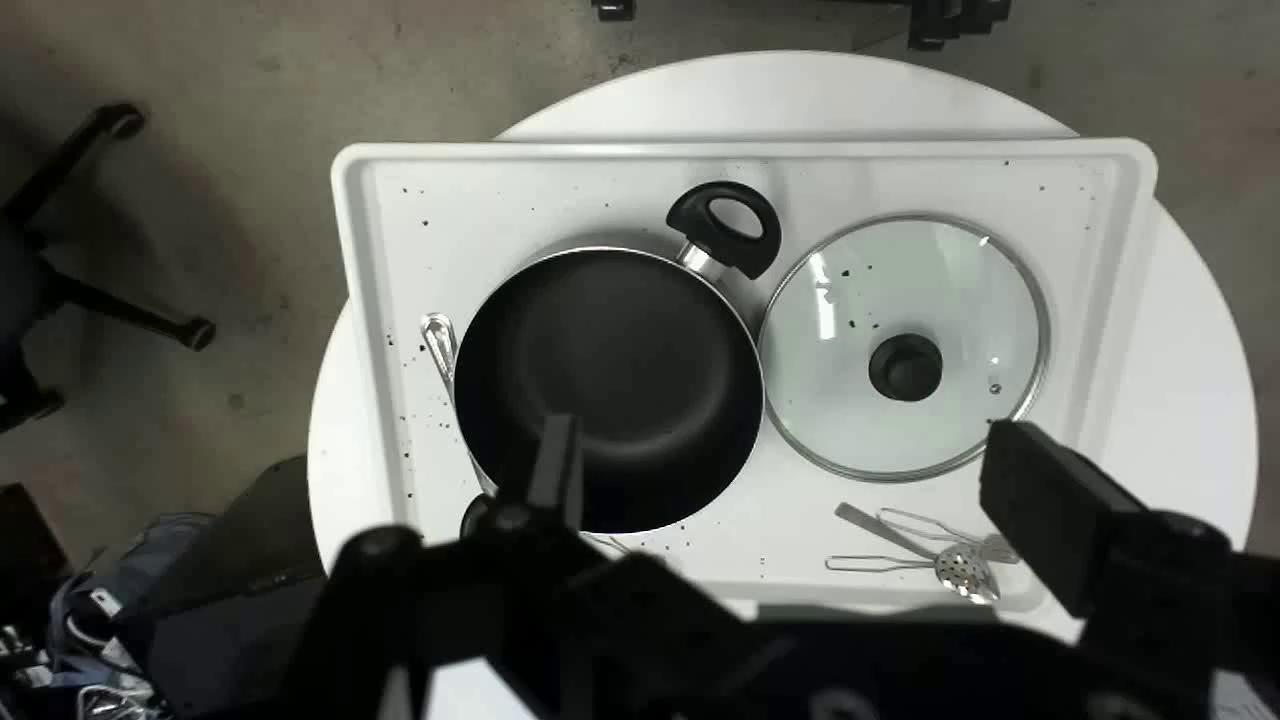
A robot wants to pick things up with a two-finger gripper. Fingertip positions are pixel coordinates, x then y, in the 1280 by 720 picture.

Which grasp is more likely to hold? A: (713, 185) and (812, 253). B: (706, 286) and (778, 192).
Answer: B

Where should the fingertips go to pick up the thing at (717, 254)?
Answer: [[710, 170], [734, 279]]

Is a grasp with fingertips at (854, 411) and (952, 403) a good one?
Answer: No

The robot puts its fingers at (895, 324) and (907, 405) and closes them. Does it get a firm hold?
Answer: Yes

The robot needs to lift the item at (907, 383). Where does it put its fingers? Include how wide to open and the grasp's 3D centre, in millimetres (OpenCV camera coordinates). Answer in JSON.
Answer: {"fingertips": [[859, 387], [947, 342]], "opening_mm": 83, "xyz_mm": [231, 3, 647]}

